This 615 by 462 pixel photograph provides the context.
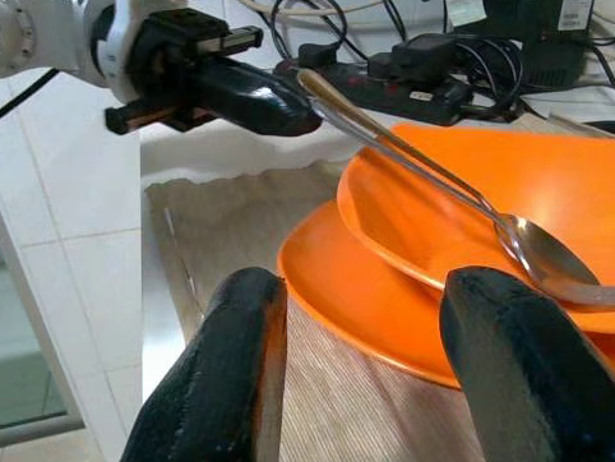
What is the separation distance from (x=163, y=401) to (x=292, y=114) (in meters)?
0.222

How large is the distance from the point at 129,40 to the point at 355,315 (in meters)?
0.194

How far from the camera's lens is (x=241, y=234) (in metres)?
0.332

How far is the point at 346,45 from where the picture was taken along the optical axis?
0.748 metres

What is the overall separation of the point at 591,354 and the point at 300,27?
736 mm

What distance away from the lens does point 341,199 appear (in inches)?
10.11

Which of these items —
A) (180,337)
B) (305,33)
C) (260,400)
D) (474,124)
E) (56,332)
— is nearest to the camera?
(260,400)

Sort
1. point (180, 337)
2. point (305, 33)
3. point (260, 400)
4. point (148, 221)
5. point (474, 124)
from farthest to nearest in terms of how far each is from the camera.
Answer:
1. point (305, 33)
2. point (474, 124)
3. point (148, 221)
4. point (180, 337)
5. point (260, 400)

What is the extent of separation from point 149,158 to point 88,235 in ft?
1.414

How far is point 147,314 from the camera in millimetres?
270

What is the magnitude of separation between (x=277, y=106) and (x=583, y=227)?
0.622ft

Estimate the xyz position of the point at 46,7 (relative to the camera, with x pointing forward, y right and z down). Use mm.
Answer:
(300, -149, -128)

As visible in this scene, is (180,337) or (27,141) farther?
(27,141)

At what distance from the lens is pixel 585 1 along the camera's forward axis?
23.23 inches

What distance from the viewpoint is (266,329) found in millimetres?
74

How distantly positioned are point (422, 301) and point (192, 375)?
200 millimetres

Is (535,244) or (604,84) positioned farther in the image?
(604,84)

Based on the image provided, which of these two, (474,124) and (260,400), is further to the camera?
(474,124)

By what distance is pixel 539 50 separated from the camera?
1.998 feet

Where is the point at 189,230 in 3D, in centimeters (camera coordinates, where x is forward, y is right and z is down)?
(34.0, -7.8, 0.0)

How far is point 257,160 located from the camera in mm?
448

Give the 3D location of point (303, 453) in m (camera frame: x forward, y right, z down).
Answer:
(0.184, -0.002, 0.081)

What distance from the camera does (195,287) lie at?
28.2 centimetres
